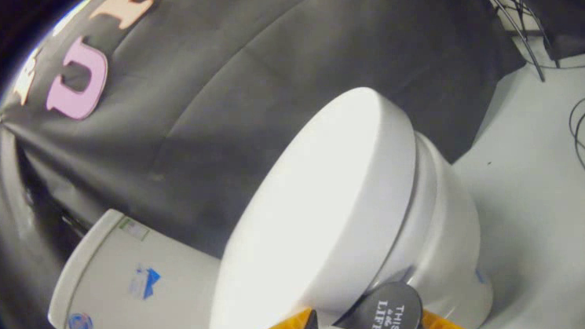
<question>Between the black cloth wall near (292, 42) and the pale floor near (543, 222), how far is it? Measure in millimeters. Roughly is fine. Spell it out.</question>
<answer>seven hundred twelve millimetres</answer>
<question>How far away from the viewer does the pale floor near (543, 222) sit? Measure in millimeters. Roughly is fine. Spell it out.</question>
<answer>two hundred eighty-five millimetres</answer>
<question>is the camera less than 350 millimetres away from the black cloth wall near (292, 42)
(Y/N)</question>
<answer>N</answer>
